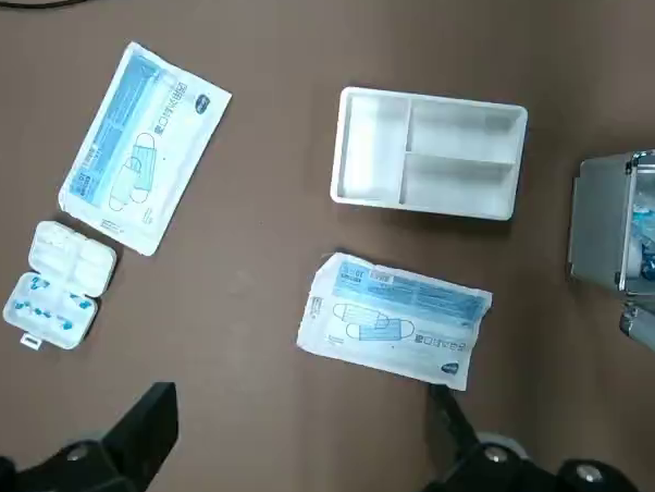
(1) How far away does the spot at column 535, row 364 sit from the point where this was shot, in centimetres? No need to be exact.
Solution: Roughly 59cm from the viewpoint.
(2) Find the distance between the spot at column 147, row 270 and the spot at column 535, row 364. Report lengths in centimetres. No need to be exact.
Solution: ~56cm
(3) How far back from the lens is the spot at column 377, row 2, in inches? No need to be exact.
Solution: Looks like 22in.
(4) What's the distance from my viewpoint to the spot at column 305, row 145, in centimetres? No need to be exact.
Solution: It's about 57cm away.
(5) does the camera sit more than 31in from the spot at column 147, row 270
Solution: No.
